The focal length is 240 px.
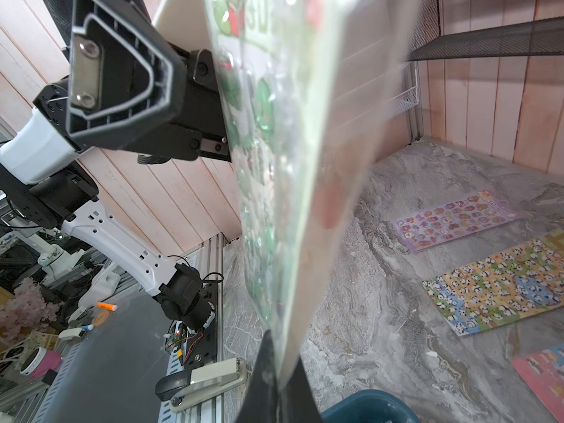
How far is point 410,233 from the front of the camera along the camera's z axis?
0.496 m

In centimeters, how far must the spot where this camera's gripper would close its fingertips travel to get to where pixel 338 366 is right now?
34.3

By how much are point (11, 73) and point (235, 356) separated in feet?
2.626

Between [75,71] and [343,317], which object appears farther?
[343,317]

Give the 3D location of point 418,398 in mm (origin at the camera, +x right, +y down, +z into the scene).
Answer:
(176, 225, 309)

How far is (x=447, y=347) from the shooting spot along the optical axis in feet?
1.097

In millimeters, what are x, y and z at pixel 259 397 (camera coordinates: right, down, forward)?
(-6, 46, 63)

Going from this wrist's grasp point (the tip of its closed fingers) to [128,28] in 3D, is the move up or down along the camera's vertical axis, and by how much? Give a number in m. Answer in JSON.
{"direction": "up", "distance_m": 0.114}

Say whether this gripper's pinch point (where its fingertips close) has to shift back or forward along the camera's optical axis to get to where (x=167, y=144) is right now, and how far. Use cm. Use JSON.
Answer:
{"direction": "forward", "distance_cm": 4.4}

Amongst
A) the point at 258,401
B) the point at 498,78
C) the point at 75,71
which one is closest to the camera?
the point at 258,401

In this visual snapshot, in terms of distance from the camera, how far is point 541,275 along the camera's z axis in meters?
0.346

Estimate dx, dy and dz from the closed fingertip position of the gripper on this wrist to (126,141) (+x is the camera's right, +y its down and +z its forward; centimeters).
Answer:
(-7.0, -7.9, 1.0)

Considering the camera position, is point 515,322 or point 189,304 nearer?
point 515,322

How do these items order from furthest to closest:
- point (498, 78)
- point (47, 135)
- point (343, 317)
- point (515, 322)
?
point (498, 78)
point (343, 317)
point (515, 322)
point (47, 135)

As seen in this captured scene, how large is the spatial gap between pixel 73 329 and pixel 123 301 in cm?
14.3

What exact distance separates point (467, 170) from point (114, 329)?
1.027 meters

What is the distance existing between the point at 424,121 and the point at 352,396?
29.43 inches

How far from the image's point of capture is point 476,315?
1.130 feet

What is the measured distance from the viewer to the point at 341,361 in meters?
0.380

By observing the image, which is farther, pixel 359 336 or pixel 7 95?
pixel 7 95

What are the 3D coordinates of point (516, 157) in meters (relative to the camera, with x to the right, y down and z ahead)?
(0.524, -0.113, 0.530)

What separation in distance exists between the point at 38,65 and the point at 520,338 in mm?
1039

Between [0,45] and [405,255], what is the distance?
987 millimetres

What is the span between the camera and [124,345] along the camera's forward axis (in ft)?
2.060

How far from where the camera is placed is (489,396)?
0.934 ft

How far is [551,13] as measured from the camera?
14.88 inches

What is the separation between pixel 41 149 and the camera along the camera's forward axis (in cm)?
28.9
